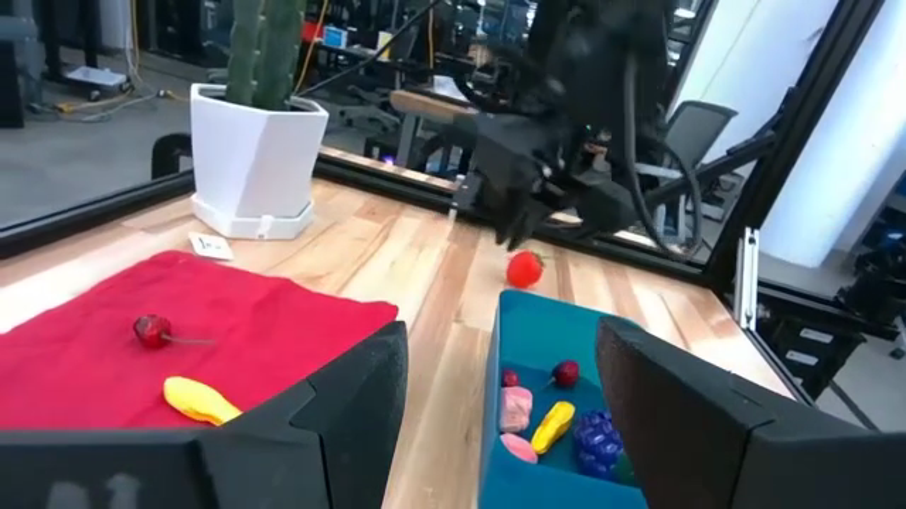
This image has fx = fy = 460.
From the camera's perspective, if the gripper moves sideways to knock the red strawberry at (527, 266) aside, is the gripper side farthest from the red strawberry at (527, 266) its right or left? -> left
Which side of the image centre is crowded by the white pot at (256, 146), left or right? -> left
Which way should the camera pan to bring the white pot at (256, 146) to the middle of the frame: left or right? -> left
